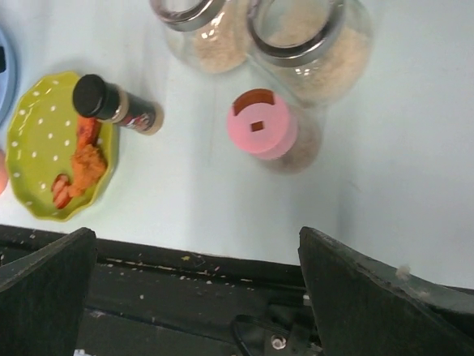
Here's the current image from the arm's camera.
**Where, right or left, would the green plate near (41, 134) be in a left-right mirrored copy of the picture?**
Right.

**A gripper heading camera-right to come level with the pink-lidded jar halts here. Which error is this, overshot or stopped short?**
Stopped short.

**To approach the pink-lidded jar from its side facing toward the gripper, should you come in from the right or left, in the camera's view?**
Left.

